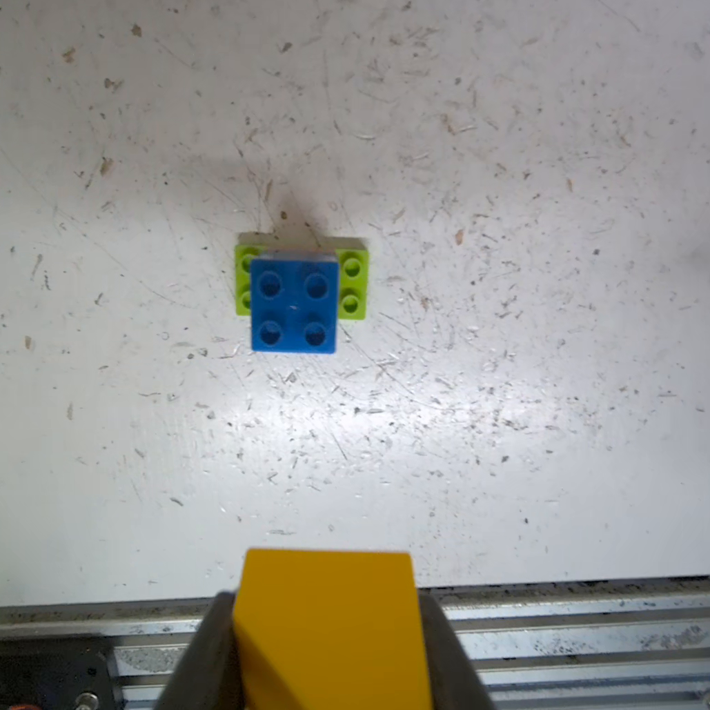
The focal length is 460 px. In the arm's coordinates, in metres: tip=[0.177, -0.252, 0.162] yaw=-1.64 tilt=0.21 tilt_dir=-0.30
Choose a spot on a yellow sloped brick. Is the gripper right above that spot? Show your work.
Yellow sloped brick: pixel (336, 674)
Where the gripper would land: (312, 381)
Gap right in the image ≈ 0.001 m
Gap up in the image ≈ 0.014 m, after correcting for the viewing angle (in raw pixels, the point is below the landing spot)
Image right, in the arm's axes = (cos(yaw), sin(yaw)) = (cos(-1.64), sin(-1.64)) = (-0.069, -0.998)
Image up, in the arm's axes = (-sin(yaw), cos(yaw)) = (0.998, -0.069)
Move = gap right × image right + gap up × image up = 0.001 × (-0.069, -0.998) + 0.014 × (0.998, -0.069) = (0.014, -0.002) m
Target = tip + move = (0.177, -0.252) + (0.014, -0.002) = (0.191, -0.254) m
Distance to move = √(0.014² + (-0.002)²) = 0.014 m
Lined up (within 0.02 m)? 0.014 < 0.02, so yes
